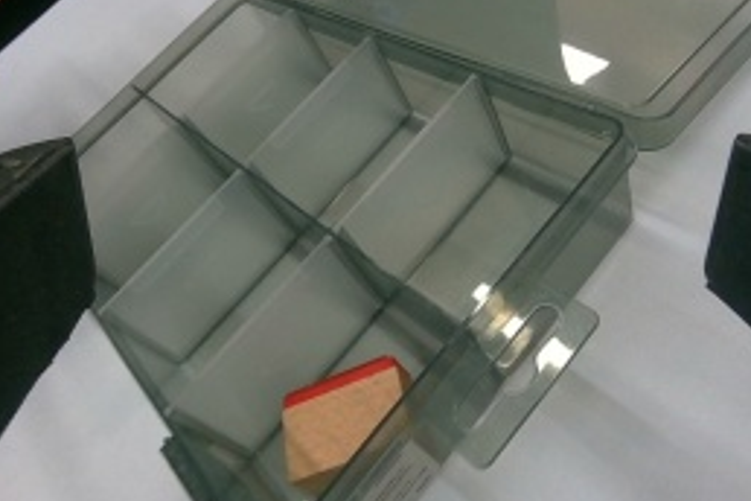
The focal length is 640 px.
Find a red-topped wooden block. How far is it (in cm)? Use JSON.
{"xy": [344, 420], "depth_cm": 16.6}
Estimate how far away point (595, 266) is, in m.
0.178
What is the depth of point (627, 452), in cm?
15.0
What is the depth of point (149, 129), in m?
0.269
